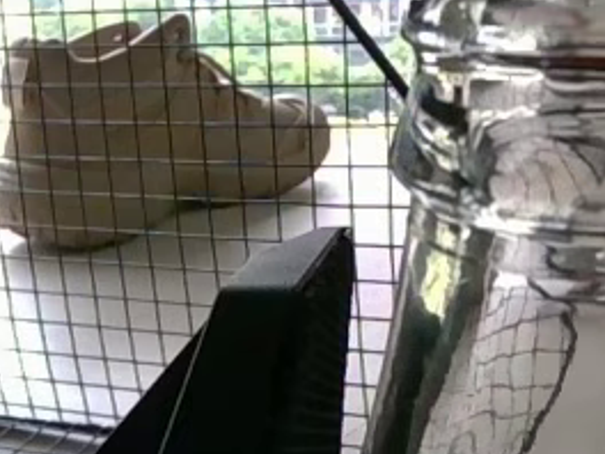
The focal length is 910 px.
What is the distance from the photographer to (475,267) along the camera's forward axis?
2.86 inches

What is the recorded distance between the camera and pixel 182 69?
61.0 cm

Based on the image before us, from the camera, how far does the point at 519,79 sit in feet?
0.230

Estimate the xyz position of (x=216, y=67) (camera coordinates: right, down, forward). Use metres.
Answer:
(-0.056, -0.109, 0.636)

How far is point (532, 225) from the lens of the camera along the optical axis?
0.071m

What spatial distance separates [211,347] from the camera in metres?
0.076

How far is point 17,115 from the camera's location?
57.1 cm

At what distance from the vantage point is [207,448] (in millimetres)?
69

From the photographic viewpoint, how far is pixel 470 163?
0.074 metres

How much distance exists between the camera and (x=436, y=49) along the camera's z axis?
0.248ft
